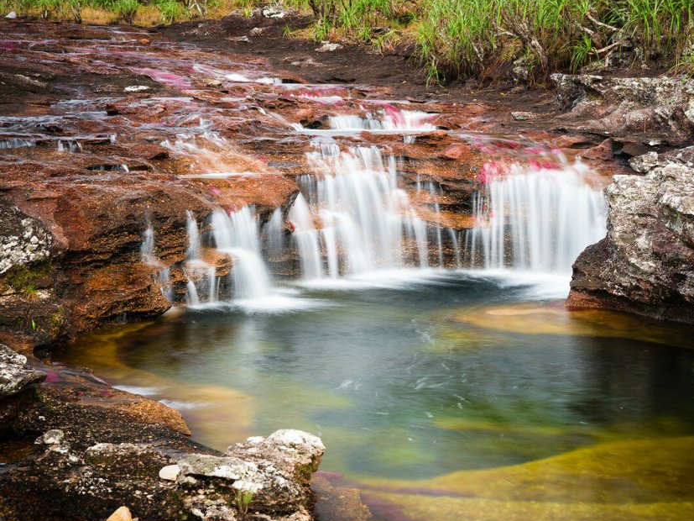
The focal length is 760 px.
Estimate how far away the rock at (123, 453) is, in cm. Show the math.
Opposite edges: (83, 461), (171, 461)
Actual span ~ 37.7 cm
Apparent span = 171 - 83 = 88 px
Depth = focal length * actual span / apparent span = 760 * 37.7 / 88 = 325.6 cm
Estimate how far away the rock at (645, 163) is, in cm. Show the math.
Opposite edges: (629, 165), (658, 157)
Actual span ~ 29.3 cm
Apparent span = sqrt((658 - 629)**2 + (165 - 157)**2) = 30 px
Depth = focal length * actual span / apparent span = 760 * 29.3 / 30 = 742.3 cm
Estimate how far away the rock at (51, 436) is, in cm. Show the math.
Opposite edges: (35, 439), (64, 435)
Actual span ~ 13.1 cm
Apparent span = sqrt((64 - 35)**2 + (439 - 435)**2) = 29 px
Depth = focal length * actual span / apparent span = 760 * 13.1 / 29 = 343.3 cm
